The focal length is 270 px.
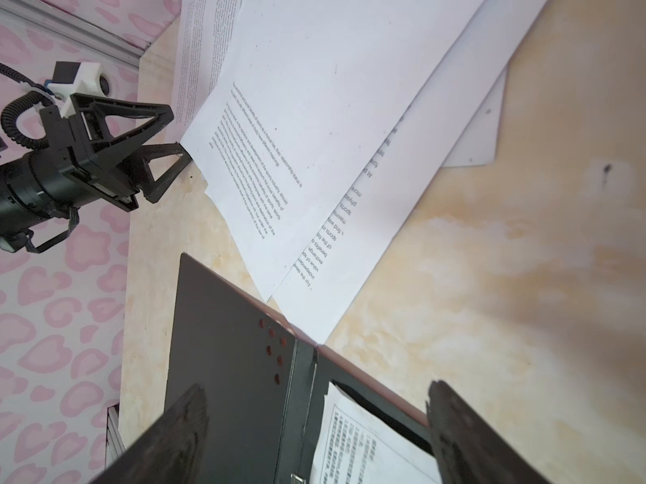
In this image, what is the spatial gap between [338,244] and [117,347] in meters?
0.693

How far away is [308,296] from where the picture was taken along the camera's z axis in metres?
0.196

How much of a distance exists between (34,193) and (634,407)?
0.410 meters

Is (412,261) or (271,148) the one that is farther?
(271,148)

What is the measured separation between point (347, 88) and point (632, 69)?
0.411 feet

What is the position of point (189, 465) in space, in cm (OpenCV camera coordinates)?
(-4.0, 6.3, 8.0)

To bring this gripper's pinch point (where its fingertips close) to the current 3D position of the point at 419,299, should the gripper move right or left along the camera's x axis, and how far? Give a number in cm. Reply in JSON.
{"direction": "right", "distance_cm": 5.4}

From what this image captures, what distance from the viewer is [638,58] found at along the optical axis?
9.5 cm

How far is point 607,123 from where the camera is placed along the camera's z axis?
0.326 feet

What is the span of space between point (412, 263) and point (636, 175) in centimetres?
8.4

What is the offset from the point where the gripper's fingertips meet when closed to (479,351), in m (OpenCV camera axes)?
(0.074, -0.004, 0.030)

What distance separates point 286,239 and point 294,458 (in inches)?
6.00

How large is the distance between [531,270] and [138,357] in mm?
577

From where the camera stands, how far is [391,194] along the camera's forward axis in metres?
0.154

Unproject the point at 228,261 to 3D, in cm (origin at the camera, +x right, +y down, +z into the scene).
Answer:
(-9.6, 1.8, 27.1)

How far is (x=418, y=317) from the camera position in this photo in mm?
143

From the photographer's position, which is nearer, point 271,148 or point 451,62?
point 451,62

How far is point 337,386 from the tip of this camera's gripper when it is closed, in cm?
8.8

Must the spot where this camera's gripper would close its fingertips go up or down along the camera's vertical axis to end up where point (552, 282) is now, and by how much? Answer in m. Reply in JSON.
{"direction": "up", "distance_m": 0.036}

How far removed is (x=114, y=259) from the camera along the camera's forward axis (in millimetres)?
587

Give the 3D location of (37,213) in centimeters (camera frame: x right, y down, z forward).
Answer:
(-27.3, -2.6, 25.1)

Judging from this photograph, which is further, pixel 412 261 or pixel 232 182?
pixel 232 182

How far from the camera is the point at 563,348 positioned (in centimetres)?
10.6

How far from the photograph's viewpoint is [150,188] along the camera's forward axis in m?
0.307

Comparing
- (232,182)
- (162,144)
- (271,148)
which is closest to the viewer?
(271,148)

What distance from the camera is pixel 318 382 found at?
7.25 inches

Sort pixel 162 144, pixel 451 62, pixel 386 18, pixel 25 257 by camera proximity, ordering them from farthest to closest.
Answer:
pixel 25 257
pixel 162 144
pixel 386 18
pixel 451 62
